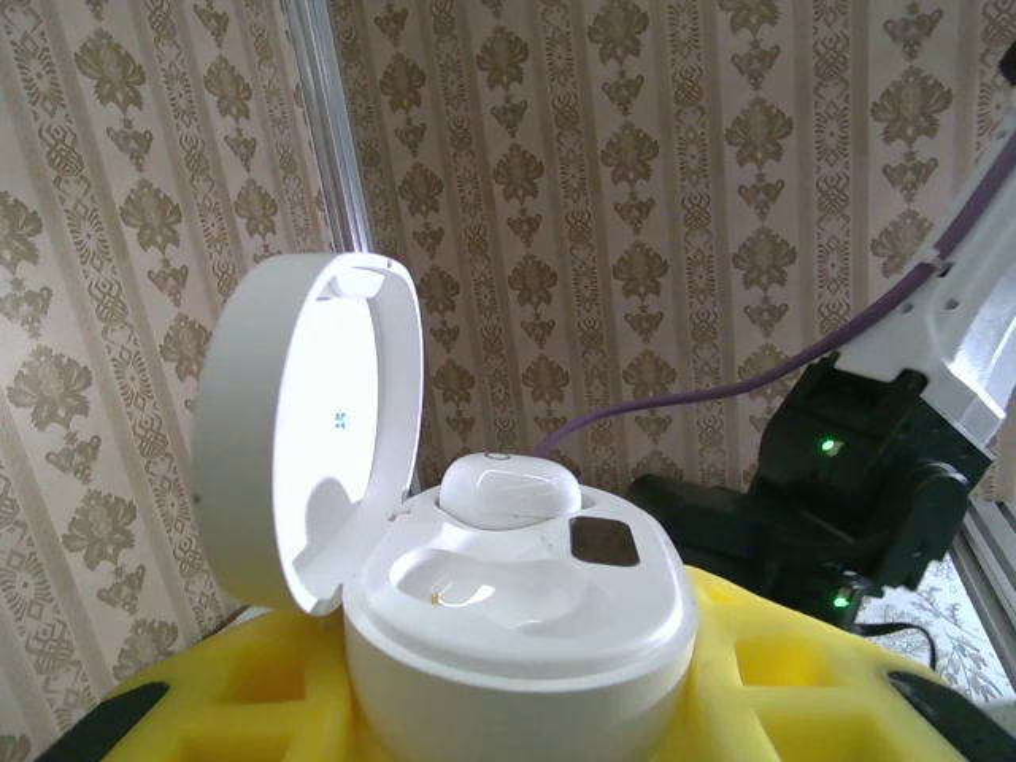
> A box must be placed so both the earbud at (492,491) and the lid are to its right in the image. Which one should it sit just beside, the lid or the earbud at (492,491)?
the lid
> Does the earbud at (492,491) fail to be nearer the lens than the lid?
yes
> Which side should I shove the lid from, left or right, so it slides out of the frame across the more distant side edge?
left
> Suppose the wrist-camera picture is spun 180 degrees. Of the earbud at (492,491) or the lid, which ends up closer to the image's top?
the earbud
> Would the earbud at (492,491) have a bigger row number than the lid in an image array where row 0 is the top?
yes
